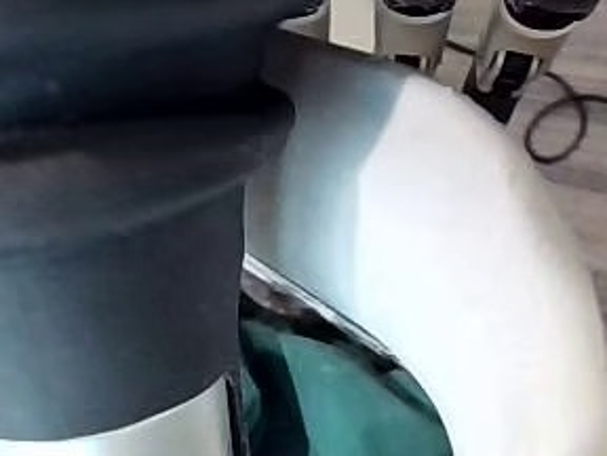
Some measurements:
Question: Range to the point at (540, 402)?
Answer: 63 millimeters

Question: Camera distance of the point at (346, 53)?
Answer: 66 millimeters

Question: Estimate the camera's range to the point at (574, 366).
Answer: 64 millimeters

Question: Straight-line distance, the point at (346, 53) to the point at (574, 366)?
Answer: 40 millimeters

